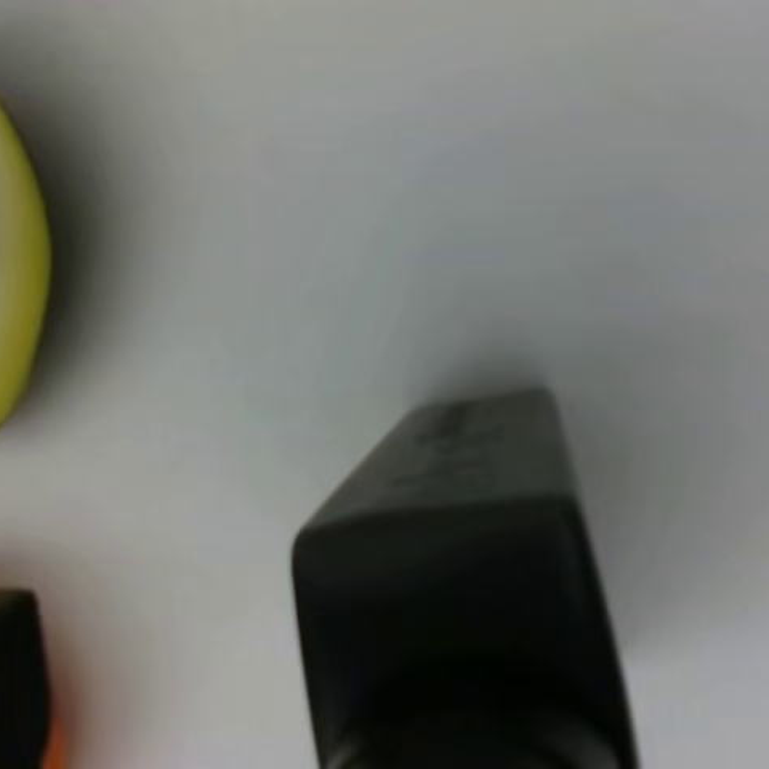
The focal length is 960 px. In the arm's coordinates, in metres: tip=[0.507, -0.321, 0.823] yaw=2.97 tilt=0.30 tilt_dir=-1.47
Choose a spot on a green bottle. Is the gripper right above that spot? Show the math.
Green bottle: at (452, 577)
Where the gripper would land: (438, 640)
Gap right in the picture ≈ 0.003 m
Gap up in the picture ≈ 0.014 m
Picture right, in the arm's axes = (cos(yaw), sin(yaw)) = (cos(2.97), sin(2.97)) = (-0.985, 0.171)
Picture up, in the arm's axes = (-sin(yaw), cos(yaw)) = (-0.171, -0.985)
Move = gap right × picture right + gap up × picture up = 0.003 × (-0.985, 0.171) + 0.014 × (-0.171, -0.985) = (-0.005, -0.013) m
Target = tip + move = (0.507, -0.321) + (-0.005, -0.013) = (0.502, -0.334) m
Length of the move = √((-0.005)² + (-0.013)²) = 0.014 m
Lined up (within 0.02 m)? 0.014 < 0.02, so yes
